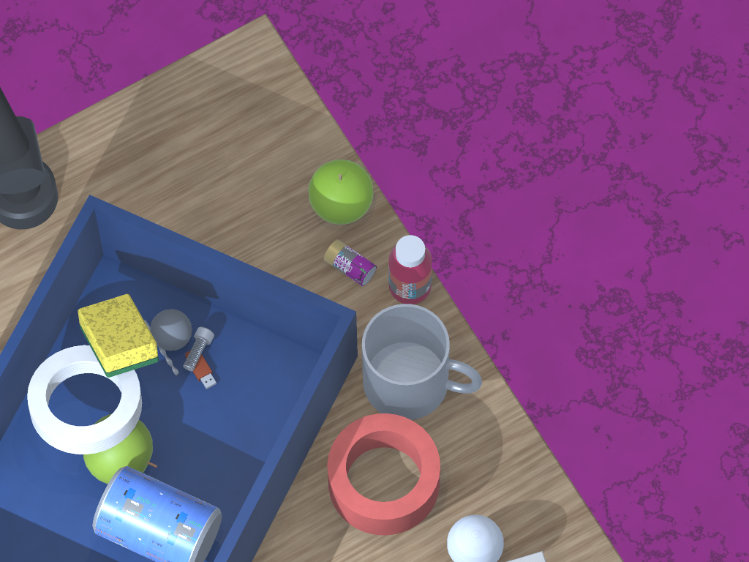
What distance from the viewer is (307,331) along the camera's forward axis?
3530 mm

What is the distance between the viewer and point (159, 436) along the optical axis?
11.563 ft

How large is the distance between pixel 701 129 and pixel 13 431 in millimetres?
1238

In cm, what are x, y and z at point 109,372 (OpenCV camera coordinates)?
(-26.3, 9.0, 343.3)

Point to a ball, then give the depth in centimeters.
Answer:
(475, 540), 342.2 centimeters

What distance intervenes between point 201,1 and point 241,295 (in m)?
1.046

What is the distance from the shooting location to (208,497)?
349.8cm

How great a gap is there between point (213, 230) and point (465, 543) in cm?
45.0

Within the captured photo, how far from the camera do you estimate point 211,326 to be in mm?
3572

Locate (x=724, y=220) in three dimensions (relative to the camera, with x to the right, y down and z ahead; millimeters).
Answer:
(442, -76, 4367)

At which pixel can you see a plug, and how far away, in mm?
(203,372), 3544 mm

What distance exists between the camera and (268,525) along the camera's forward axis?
3.475 m

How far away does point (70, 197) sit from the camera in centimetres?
363.4

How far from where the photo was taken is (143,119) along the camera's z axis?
3669 mm

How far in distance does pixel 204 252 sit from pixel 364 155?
0.953m

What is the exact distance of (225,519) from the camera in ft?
11.446
